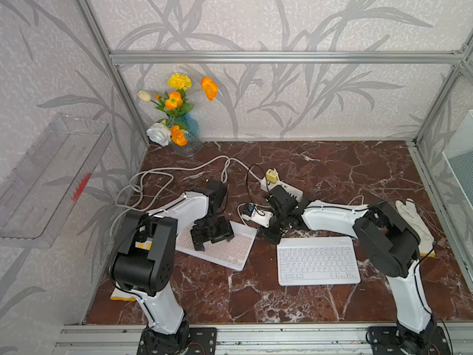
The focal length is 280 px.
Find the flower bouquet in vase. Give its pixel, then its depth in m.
(178, 129), 0.904 m
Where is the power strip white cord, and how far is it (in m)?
(218, 156), 1.163 m
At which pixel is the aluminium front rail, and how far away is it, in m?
(472, 343), 0.765 m
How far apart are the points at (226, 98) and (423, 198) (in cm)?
83.1
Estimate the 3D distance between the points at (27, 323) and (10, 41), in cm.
64.7
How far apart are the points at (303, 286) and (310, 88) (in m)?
0.70
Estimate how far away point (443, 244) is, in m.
0.94
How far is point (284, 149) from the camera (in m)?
1.21
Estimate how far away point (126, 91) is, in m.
1.05
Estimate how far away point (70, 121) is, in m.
0.78
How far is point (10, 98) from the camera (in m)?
0.62
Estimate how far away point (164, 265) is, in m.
0.49
